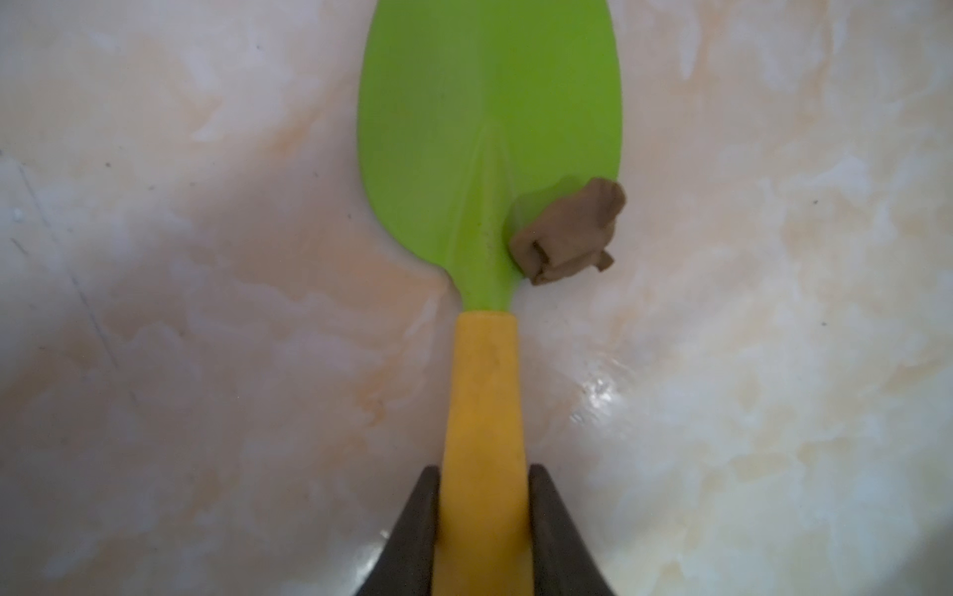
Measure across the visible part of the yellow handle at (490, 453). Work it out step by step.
Real size ≈ 2.0 cm
Edges: (444, 453), (524, 453)
Apparent size = 524 - 444 = 80 px
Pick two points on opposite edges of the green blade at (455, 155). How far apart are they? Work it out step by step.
Real size ≈ 7.4 cm
Edges: (359, 155), (619, 155)
Apparent size = 619 - 359 = 260 px
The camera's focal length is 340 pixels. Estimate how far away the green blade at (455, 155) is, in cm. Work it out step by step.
Distance = focal length · real size / apparent size = 340 · 7.4 / 260 = 9.7 cm
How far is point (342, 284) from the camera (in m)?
0.10
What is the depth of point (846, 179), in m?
0.11
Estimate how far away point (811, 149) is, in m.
0.11
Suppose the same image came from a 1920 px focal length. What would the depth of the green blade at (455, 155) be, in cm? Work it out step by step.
Distance = focal length · real size / apparent size = 1920 · 7.4 / 260 = 54.6 cm
